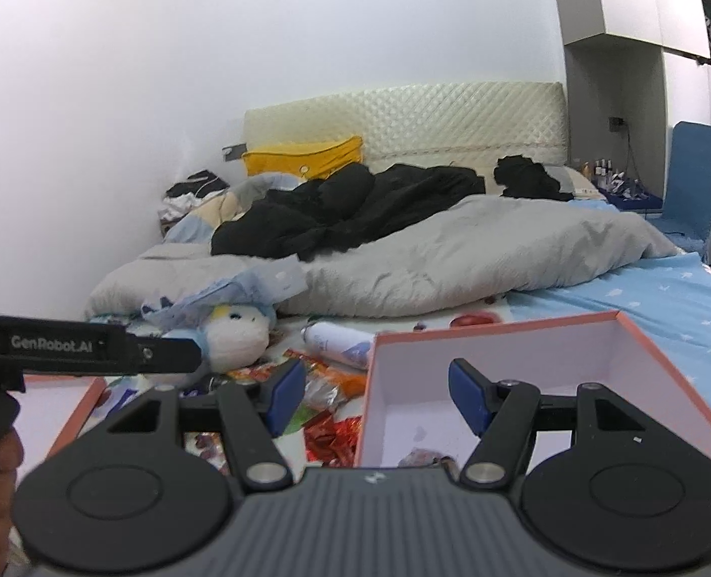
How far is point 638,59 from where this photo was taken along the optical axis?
1.245m

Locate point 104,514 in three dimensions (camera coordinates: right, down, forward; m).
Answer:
(-0.040, 0.036, 0.040)

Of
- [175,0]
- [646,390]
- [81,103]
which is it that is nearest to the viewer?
[646,390]

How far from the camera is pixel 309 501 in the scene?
2.00 inches

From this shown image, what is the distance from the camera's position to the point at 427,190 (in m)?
0.952

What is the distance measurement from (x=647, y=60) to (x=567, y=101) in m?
0.568

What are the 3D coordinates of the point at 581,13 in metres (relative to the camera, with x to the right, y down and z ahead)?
(1.101, -1.369, 1.205)

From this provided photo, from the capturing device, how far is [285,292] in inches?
26.42

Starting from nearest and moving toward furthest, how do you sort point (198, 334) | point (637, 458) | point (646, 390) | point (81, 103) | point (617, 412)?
point (637, 458) → point (617, 412) → point (646, 390) → point (198, 334) → point (81, 103)

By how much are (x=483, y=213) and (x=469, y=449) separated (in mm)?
639

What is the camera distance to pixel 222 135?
2.075 meters

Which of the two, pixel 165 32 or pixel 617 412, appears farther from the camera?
pixel 165 32

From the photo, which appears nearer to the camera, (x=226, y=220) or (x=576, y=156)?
(x=226, y=220)

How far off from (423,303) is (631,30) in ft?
5.580

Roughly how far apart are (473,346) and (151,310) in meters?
0.569

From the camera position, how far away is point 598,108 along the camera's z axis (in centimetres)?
161.6

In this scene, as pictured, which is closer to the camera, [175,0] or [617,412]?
[617,412]

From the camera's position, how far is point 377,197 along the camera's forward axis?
98.3cm

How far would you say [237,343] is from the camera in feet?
1.878

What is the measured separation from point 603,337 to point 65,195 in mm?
1765

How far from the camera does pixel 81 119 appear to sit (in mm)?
1191

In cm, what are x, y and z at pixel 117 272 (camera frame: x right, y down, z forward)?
(-70.2, -4.0, 93.6)

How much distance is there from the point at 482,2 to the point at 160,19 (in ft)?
6.272
